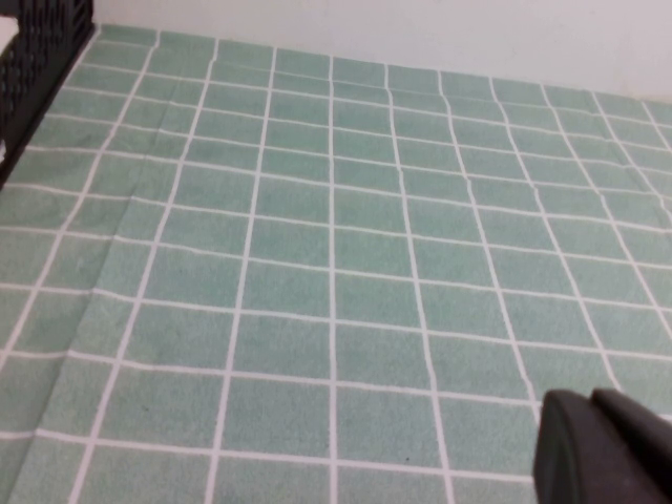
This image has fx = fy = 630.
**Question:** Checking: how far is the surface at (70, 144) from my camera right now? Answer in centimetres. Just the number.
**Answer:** 40.3

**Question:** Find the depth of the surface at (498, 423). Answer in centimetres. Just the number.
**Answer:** 29.8

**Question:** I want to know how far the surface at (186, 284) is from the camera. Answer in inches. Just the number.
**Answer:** 12.9

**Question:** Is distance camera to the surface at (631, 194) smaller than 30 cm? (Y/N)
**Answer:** N.

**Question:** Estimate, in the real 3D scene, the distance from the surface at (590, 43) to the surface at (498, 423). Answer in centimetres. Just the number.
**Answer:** 42.7

